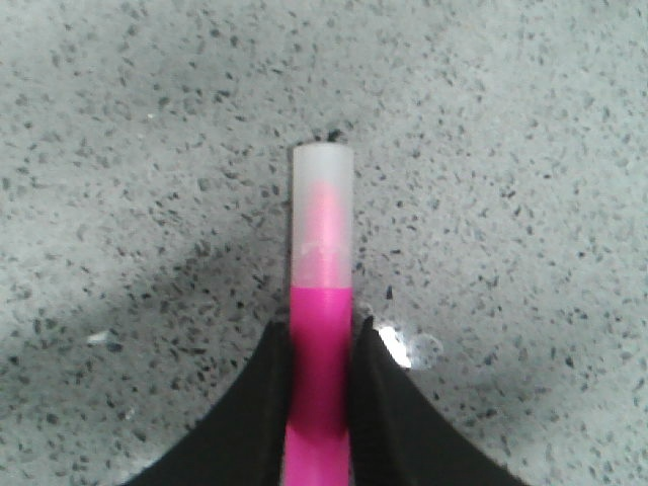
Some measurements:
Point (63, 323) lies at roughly 12.3 cm from the camera.
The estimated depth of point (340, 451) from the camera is 11.0 cm.
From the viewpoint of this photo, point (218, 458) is 6.5 cm away.
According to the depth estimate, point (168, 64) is 13.0 cm from the camera.
